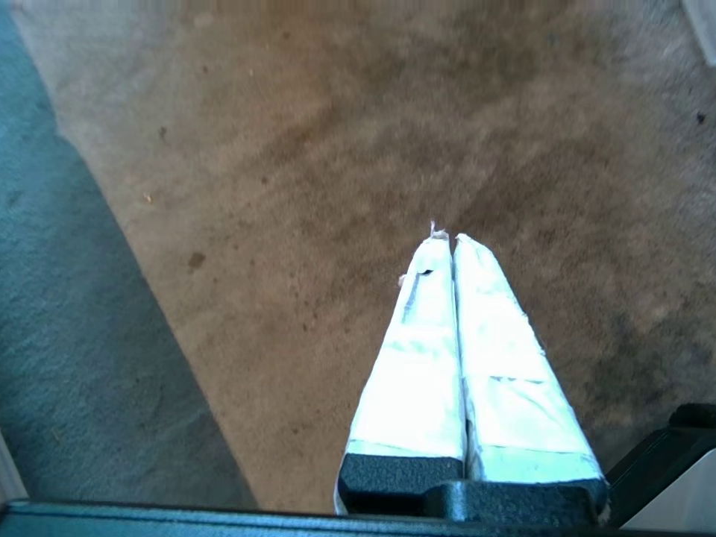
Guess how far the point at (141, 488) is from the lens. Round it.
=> 0.62 meters
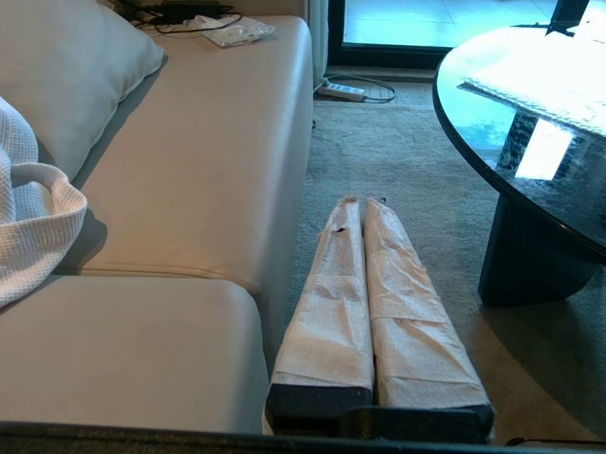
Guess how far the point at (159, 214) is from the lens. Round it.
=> 0.48 meters
